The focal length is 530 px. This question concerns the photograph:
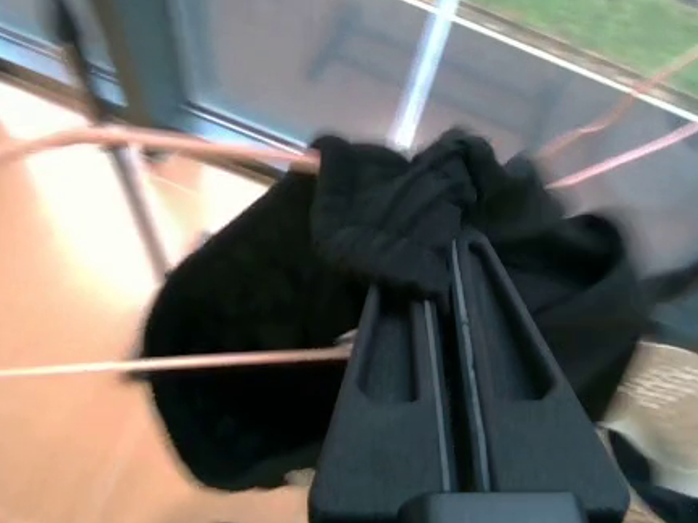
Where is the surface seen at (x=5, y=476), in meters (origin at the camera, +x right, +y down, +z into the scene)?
(-0.675, 0.427, 1.079)

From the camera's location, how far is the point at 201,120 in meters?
1.481

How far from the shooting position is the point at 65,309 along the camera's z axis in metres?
1.199

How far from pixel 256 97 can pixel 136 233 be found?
0.460 m

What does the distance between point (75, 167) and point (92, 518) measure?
809 millimetres

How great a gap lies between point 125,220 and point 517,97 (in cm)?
95.3

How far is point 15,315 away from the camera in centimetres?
118.2

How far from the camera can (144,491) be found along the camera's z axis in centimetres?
108.5

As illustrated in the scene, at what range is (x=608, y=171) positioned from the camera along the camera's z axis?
1.143 metres

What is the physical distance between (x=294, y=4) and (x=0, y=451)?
108.2cm

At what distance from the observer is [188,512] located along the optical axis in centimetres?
108.1

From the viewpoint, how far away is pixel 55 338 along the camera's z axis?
3.847 feet

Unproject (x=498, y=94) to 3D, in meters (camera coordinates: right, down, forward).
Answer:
(0.319, -0.357, 1.087)

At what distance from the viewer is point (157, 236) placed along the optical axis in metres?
1.299

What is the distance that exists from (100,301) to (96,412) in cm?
24.5

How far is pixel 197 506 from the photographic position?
1086 mm

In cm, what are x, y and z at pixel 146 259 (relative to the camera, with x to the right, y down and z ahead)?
(-47.4, -0.5, 126.9)

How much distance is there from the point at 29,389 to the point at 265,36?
35.88 inches
